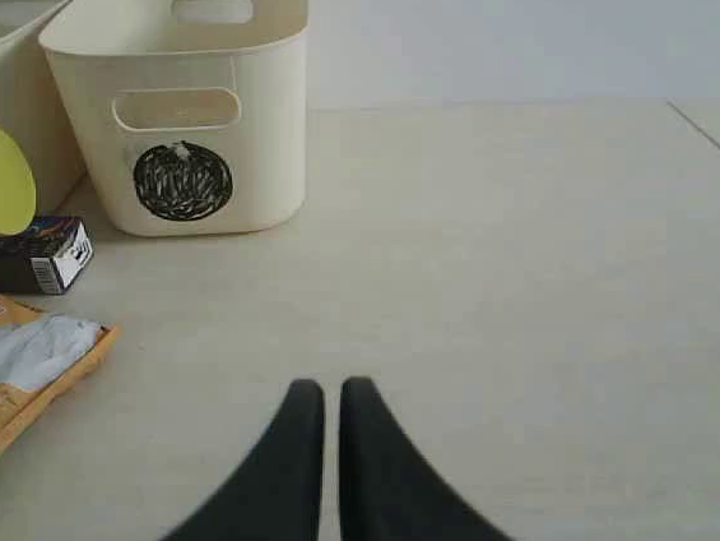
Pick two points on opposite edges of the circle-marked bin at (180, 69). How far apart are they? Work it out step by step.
Physical size ≈ 15.9 cm
Edge pixels: (65, 105), (305, 105)
Size in pixels = 305 − 65 = 240 px
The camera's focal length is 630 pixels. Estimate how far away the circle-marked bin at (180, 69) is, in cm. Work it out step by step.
Depth = focal length × physical size ÷ size in pixels = 630 × 15.9 ÷ 240 = 41.7 cm
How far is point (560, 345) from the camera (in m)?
0.373
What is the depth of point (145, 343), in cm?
38.4
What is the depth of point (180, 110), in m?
0.447
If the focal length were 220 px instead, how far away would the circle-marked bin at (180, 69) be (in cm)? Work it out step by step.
Depth = focal length × physical size ÷ size in pixels = 220 × 15.9 ÷ 240 = 14.6 cm
